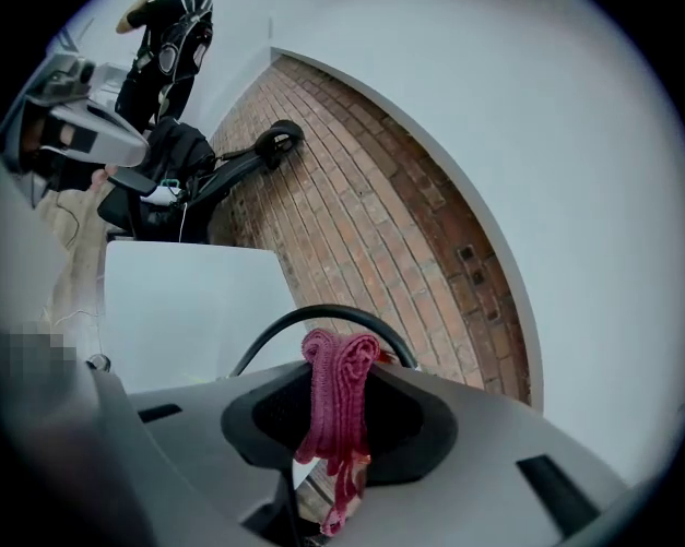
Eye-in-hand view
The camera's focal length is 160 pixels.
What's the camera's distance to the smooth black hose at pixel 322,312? 15.4 cm
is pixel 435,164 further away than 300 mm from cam yes
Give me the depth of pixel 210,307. 38.2 cm
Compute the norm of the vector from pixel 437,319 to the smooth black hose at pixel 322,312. 43.1 cm
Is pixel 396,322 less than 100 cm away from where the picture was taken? yes
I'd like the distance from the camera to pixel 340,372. 8.3 cm
